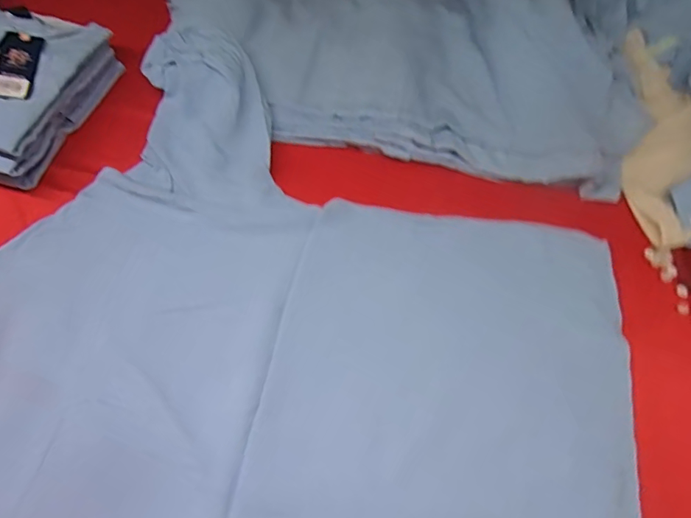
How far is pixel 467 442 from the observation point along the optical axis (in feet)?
1.490

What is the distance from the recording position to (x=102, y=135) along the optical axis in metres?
0.629

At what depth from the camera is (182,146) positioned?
0.584m

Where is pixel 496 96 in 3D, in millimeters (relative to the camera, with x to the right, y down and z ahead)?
(193, -213, 665)

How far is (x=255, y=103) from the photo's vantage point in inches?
23.61

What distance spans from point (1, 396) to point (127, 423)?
0.127 meters

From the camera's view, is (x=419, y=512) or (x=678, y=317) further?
(x=678, y=317)

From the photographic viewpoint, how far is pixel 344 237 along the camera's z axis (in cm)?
54.3

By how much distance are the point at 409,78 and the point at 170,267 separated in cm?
42.6

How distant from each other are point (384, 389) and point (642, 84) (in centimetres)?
54.8

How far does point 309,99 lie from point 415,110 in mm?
142

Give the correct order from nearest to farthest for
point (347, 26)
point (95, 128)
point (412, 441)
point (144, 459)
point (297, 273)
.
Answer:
point (144, 459), point (412, 441), point (297, 273), point (95, 128), point (347, 26)

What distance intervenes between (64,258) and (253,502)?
1.077 feet

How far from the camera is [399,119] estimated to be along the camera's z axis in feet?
2.008

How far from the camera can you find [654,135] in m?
0.656

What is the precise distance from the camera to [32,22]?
59.5 cm

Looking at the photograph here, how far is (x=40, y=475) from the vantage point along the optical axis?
37.7cm

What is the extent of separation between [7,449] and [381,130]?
543mm

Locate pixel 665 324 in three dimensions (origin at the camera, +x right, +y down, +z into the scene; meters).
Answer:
(0.345, 0.076, 0.554)

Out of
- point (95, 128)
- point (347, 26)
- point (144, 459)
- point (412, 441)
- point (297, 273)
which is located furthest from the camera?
point (347, 26)

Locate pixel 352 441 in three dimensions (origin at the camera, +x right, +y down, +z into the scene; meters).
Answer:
(0.004, 0.174, 0.429)

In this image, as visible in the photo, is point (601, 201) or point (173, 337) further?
point (601, 201)
